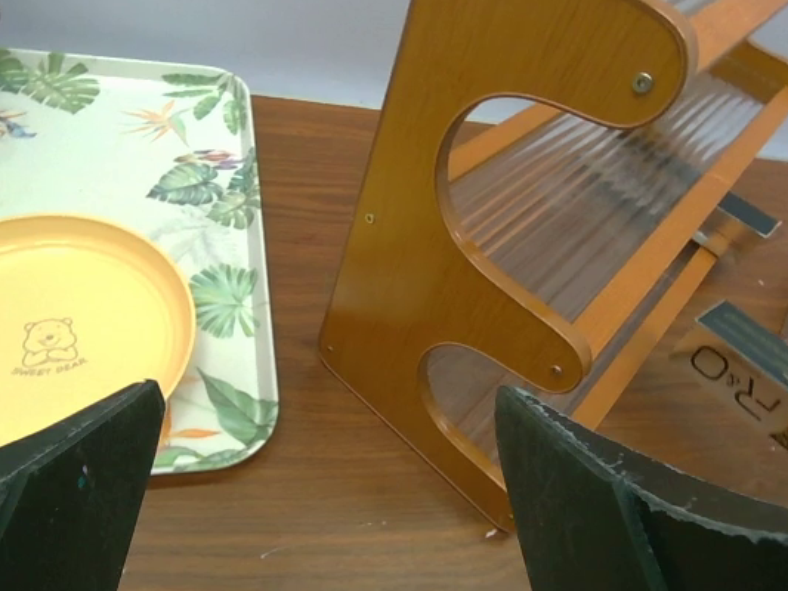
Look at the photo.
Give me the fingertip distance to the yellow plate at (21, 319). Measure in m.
About 0.332 m from the yellow plate.
